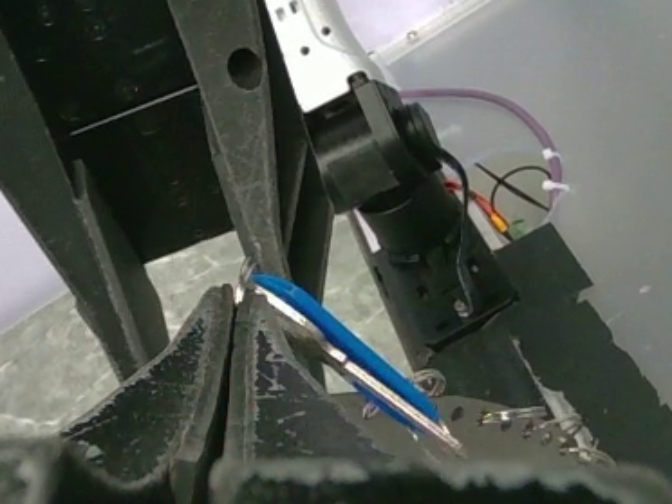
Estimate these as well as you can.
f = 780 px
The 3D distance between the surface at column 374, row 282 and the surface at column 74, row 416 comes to 11.8 inches.
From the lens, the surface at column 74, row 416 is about 26.9 inches away.
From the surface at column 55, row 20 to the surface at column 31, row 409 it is 24.4 inches.
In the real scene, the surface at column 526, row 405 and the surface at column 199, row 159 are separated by 12.6 inches, point to point.
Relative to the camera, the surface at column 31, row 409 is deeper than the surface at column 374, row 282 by 4.6 inches.
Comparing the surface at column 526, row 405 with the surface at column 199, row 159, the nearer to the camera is the surface at column 199, row 159.
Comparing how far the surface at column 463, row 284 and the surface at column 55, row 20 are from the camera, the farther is the surface at column 463, row 284.
